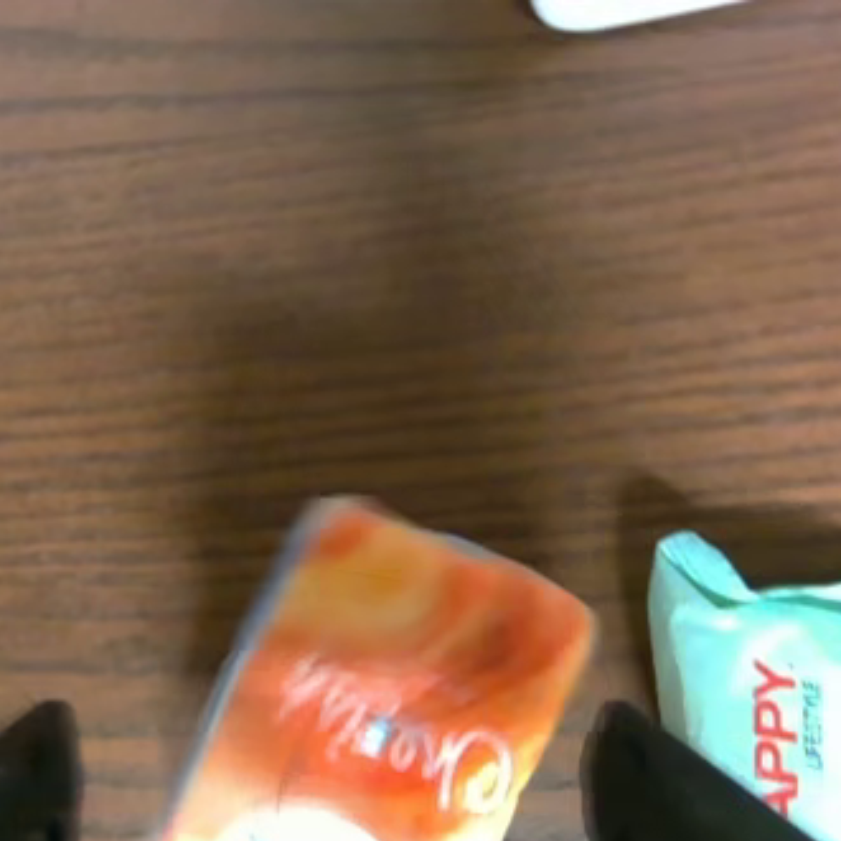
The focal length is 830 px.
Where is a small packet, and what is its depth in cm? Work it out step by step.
Position in the image: (402, 672)
Opposite edges: (222, 678), (512, 807)
Apparent span = sqrt((512 - 222)^2 + (807 - 678)^2) = 317 px
True span: about 5.1 cm
Distance from the camera = focal length * true span / apparent span = 830 * 5.1 / 317 = 13.4 cm
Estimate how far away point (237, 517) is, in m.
0.174
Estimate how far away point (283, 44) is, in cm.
19.2
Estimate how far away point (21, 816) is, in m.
0.079
